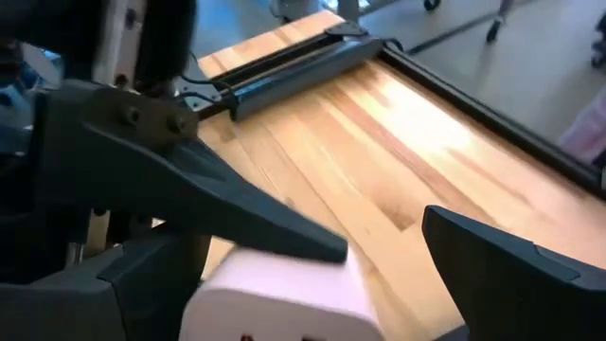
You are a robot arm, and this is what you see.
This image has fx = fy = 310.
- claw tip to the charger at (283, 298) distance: 53 millimeters
